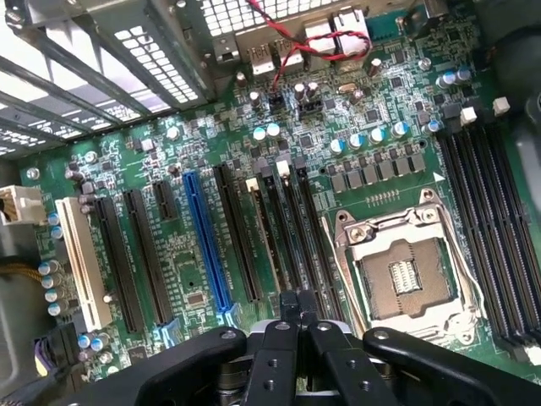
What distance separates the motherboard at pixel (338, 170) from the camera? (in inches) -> about 8.4 inches
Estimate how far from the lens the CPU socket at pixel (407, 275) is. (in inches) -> about 8.3 inches
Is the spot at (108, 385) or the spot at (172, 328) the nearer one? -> the spot at (108, 385)
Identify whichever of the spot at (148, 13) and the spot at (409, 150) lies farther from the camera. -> the spot at (409, 150)
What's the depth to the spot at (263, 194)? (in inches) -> about 8.5 inches
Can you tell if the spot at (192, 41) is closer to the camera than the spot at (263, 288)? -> yep
